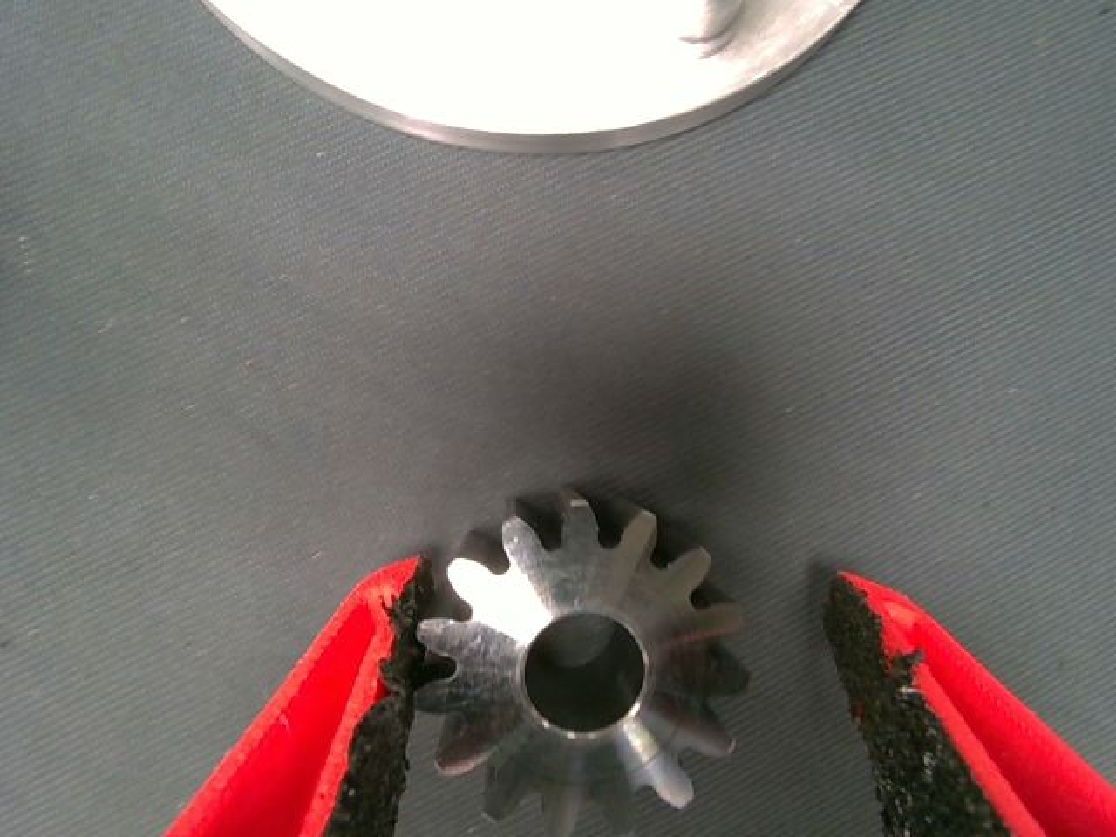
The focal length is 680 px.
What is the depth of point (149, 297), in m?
0.10
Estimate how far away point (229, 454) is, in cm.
10.2
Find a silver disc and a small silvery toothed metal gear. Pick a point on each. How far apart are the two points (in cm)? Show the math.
Silver disc: at (482, 74), depth ≈ 10.0 cm
Small silvery toothed metal gear: at (590, 666), depth ≈ 9.2 cm
Offset across the image ≈ 8.6 cm
Depth offset = 10.0 − 9.2 = 0.8 cm
Straight-line distance = √(offset across the image² + depth offset²) = √(8.6² + 0.8²) = 8.6 cm
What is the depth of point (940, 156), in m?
0.11
